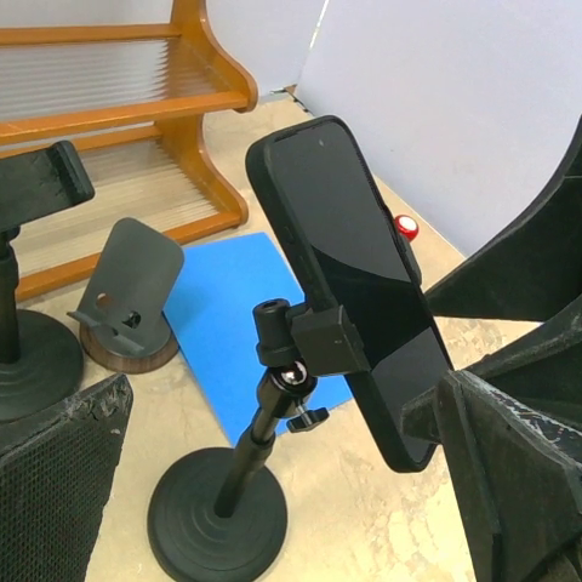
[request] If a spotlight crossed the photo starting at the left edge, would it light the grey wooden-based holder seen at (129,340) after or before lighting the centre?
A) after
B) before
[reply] B
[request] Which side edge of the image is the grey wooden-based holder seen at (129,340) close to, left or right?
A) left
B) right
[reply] A
